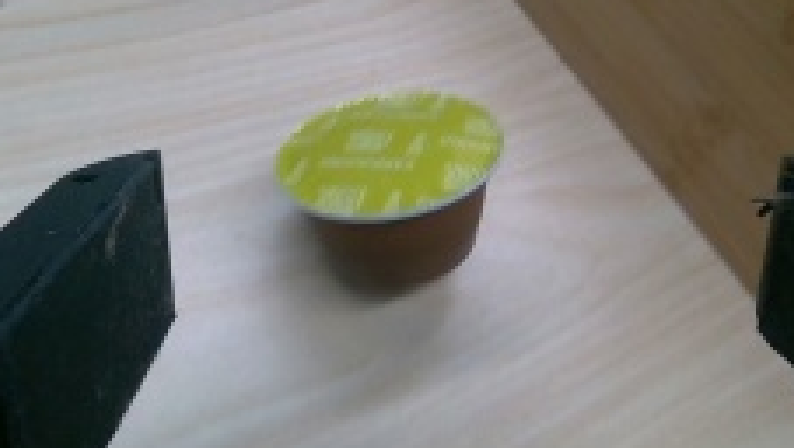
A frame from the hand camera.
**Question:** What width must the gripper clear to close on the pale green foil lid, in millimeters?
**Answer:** 52mm

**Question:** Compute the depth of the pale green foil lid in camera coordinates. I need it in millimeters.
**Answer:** 175mm

